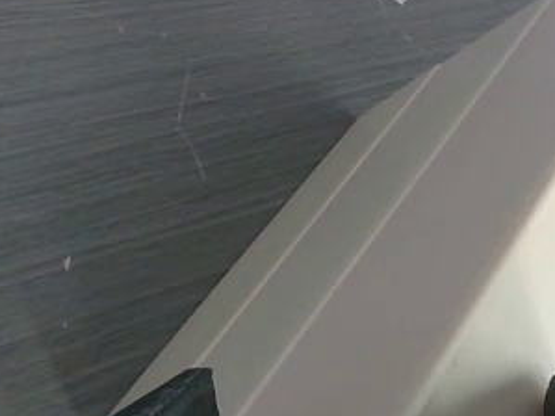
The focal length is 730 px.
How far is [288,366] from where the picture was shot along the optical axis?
190 mm

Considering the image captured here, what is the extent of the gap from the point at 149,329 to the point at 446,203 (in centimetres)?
20.2

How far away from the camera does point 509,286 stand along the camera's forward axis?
0.141 metres

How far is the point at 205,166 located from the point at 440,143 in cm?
17.3

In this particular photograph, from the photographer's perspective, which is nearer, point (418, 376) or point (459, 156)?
point (418, 376)

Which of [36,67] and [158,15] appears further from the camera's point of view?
[158,15]

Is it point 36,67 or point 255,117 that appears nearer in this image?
point 36,67

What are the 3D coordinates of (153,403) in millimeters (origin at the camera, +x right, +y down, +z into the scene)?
(-21, 33, 122)

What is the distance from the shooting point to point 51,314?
0.336m

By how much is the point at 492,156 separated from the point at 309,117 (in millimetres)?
234

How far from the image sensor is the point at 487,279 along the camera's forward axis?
0.141 metres

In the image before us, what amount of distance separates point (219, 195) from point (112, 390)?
11.0 cm

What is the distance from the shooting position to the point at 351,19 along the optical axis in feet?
1.457

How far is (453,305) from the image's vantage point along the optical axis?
142mm

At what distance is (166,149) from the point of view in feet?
1.238

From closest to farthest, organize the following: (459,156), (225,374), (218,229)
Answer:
(459,156), (225,374), (218,229)

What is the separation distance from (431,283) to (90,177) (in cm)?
23.5

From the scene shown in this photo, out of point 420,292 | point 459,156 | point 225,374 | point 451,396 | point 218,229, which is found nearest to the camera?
point 451,396

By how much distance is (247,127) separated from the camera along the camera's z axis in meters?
0.399

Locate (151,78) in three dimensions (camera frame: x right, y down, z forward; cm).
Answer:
(-6.1, -6.2, 38.3)

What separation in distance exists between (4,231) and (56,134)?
0.167 ft

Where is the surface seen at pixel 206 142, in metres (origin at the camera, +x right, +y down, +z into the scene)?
(-0.035, -0.032, 0.387)

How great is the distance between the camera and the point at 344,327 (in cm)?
18.0
